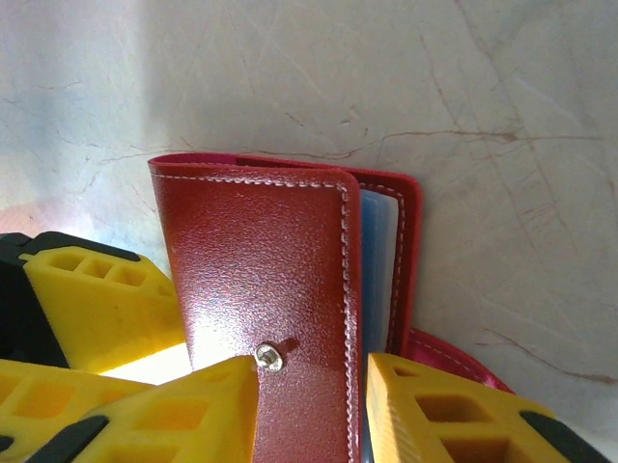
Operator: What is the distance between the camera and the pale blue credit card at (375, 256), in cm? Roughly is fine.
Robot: Roughly 9cm
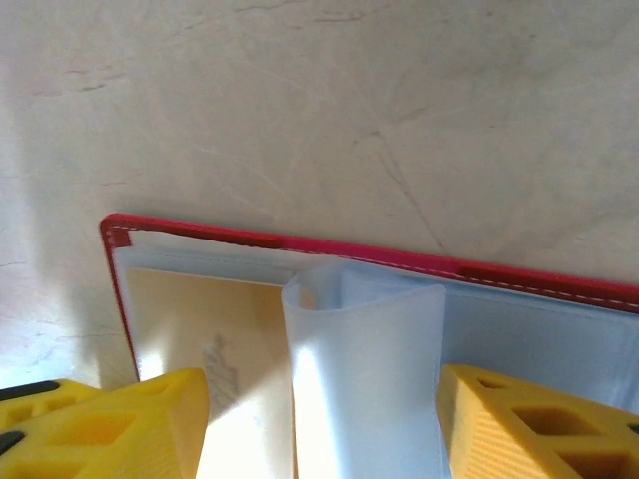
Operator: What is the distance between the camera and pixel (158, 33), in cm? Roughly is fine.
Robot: Roughly 10cm
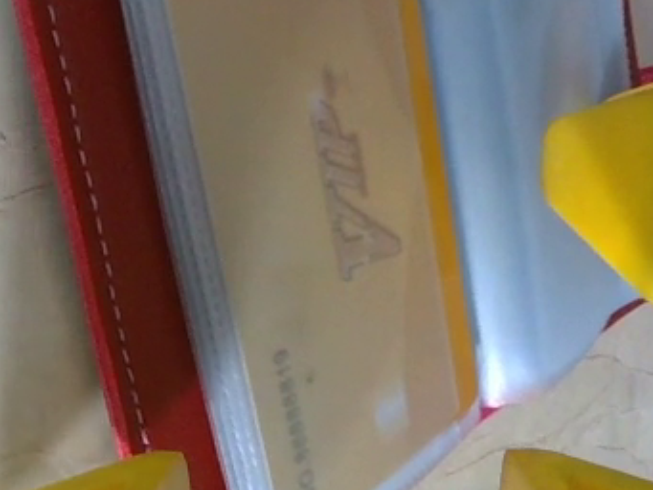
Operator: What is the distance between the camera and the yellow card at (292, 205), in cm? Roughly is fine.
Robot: Roughly 11cm
